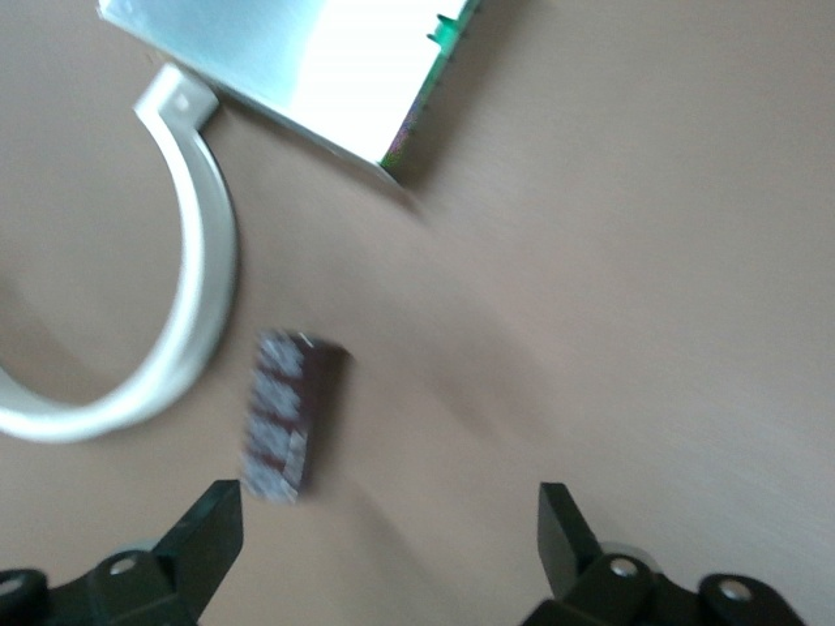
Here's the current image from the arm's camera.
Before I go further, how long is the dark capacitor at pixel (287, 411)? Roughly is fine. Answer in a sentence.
The estimate for the length of the dark capacitor at pixel (287, 411) is 6 cm.

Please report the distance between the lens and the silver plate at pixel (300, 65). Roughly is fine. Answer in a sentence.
From the lens, the silver plate at pixel (300, 65) is about 18 cm away.

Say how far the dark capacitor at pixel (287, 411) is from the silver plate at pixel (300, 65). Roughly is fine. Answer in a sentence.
The actual distance between the dark capacitor at pixel (287, 411) and the silver plate at pixel (300, 65) is close to 13 cm.

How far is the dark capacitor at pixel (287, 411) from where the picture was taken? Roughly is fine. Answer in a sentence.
The estimated depth of the dark capacitor at pixel (287, 411) from the camera is 19 cm.

